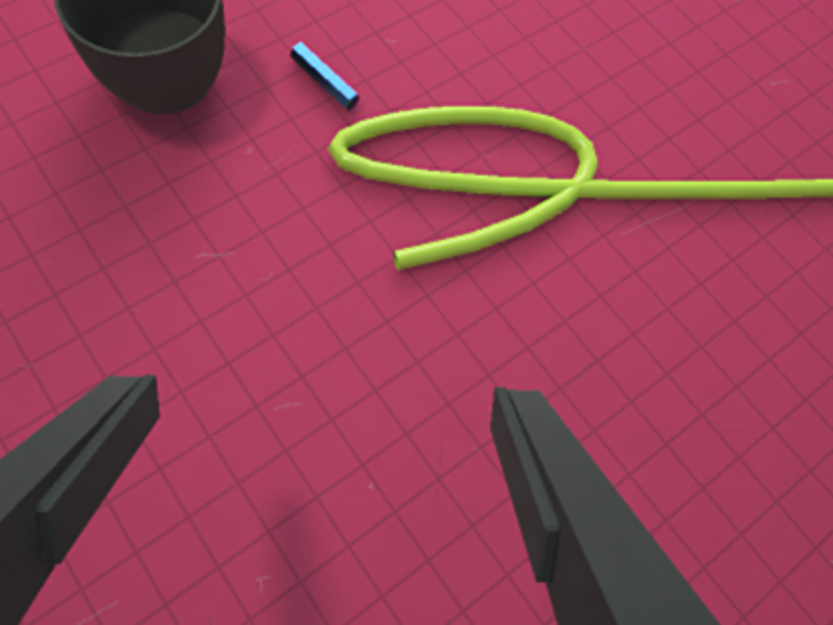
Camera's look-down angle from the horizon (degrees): 68
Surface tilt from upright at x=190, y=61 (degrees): 2
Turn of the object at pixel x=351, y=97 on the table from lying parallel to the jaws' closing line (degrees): 44
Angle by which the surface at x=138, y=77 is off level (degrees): 87
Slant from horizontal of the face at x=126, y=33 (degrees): 1
